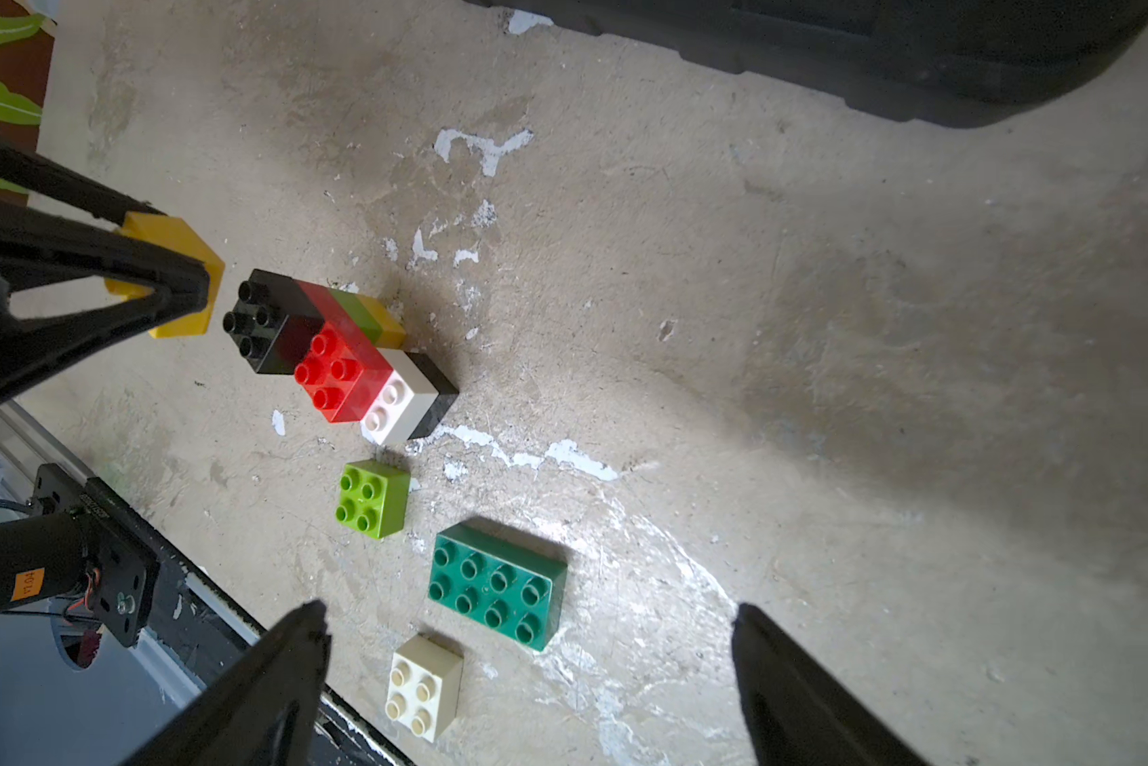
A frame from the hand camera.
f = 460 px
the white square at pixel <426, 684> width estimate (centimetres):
3.7
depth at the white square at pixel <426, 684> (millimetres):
224
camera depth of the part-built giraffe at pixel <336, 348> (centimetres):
20.8
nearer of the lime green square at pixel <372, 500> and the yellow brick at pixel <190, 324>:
yellow brick
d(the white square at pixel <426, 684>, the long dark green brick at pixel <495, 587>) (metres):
0.064
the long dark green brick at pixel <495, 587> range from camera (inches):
8.2
